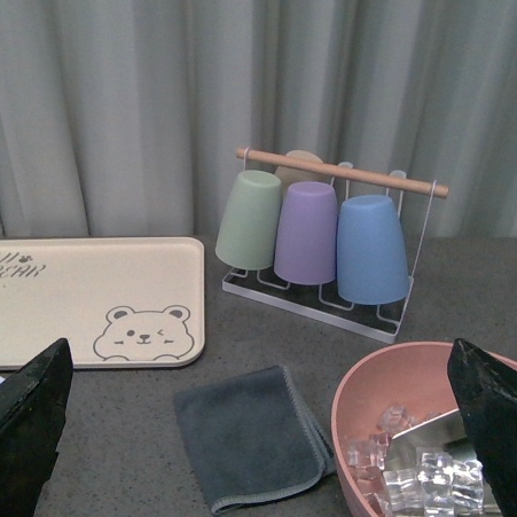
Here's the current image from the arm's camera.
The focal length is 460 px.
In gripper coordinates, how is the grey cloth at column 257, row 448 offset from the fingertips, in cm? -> right 3.0, down 29.1, forward 18.7
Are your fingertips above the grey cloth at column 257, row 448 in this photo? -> yes
